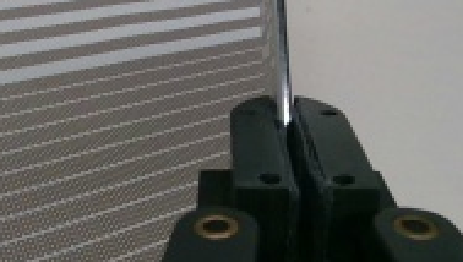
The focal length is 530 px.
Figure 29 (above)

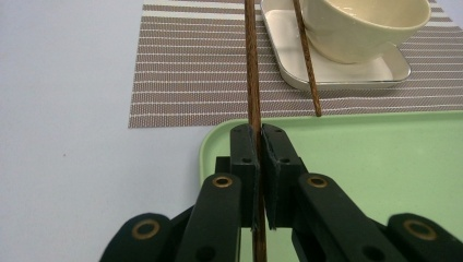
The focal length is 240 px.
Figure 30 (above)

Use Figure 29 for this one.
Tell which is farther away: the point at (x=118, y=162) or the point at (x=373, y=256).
The point at (x=118, y=162)

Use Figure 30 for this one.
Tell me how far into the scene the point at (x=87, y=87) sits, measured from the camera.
Approximately 21.3 centimetres

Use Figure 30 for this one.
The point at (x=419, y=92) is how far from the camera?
Approximately 26.4 centimetres

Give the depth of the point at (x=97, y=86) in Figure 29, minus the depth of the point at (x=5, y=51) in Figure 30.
8.8 centimetres

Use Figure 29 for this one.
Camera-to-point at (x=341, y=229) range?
Approximately 7.6 centimetres

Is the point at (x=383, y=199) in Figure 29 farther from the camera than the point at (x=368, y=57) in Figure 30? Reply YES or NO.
NO

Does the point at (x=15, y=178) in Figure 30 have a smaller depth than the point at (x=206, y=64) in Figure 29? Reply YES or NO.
YES

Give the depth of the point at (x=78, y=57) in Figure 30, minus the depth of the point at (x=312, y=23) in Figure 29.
6.7 centimetres

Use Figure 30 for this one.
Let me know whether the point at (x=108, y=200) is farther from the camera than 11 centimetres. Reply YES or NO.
YES

